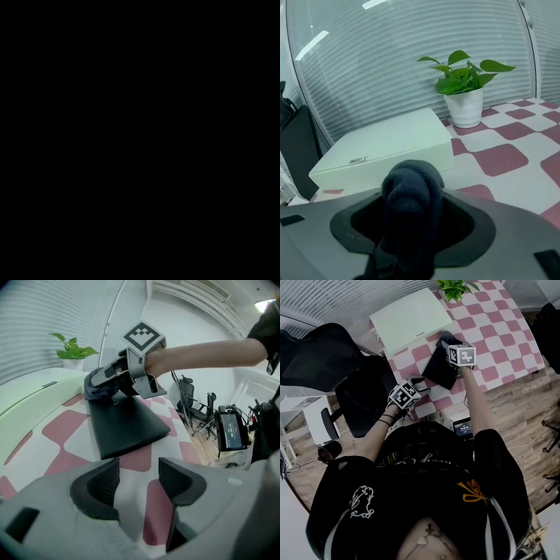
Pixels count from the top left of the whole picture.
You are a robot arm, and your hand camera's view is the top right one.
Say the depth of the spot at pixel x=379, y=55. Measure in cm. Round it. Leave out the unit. 32
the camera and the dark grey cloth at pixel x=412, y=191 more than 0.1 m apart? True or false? False.
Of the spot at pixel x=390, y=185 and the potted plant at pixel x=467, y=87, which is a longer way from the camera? potted plant at pixel x=467, y=87
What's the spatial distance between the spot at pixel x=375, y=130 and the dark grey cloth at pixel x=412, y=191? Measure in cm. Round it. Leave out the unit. 26
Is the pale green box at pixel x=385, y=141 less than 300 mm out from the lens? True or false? True.
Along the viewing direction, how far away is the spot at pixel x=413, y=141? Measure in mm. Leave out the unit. 177
